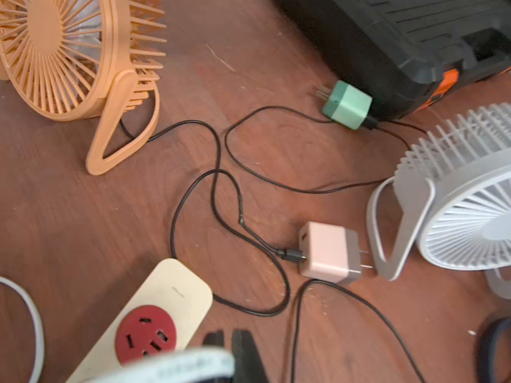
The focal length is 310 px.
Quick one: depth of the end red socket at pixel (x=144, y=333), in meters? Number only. 0.187
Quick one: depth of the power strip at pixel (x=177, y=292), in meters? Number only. 0.205
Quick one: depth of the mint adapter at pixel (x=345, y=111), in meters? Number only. 0.347
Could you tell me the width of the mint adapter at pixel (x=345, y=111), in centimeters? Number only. 4.7
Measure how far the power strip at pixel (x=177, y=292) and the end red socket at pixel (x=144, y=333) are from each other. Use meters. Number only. 0.029
